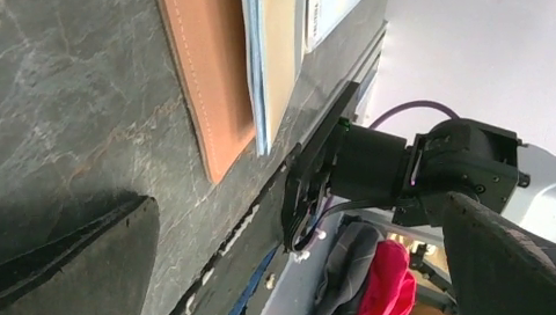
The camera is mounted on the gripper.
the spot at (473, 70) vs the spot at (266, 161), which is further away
the spot at (473, 70)
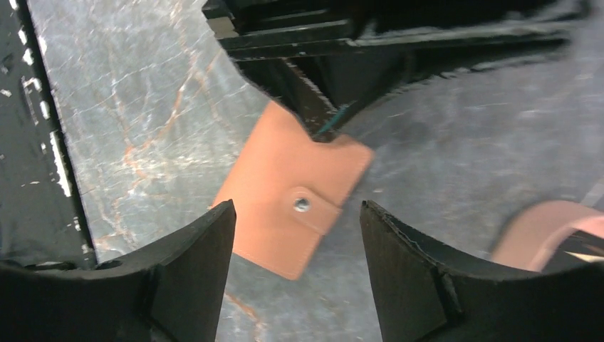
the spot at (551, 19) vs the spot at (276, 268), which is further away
the spot at (276, 268)
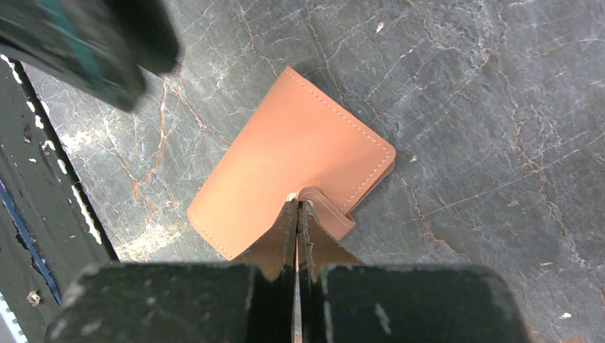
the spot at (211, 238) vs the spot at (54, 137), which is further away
the spot at (54, 137)
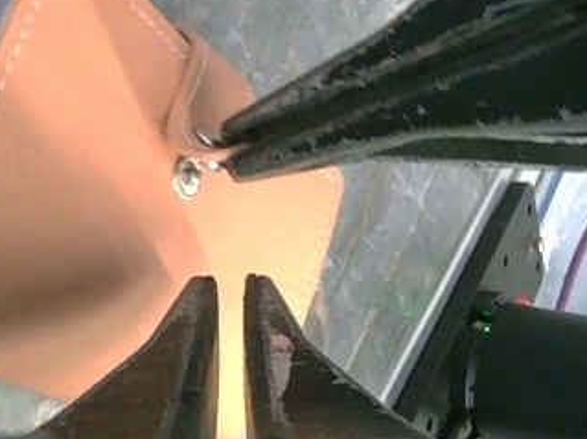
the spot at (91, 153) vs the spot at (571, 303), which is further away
the spot at (571, 303)
